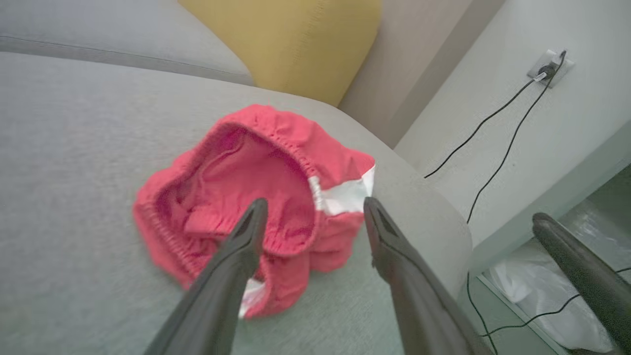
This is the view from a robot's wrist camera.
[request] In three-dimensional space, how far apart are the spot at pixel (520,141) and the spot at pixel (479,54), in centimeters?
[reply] 33.2 centimeters
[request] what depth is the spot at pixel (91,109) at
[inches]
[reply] 7.9 inches
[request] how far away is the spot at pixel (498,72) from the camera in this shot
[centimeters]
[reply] 79.2 centimeters
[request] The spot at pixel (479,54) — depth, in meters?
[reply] 0.812 meters
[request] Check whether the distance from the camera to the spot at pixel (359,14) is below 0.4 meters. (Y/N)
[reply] N
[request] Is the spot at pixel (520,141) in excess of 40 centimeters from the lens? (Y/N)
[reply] Y
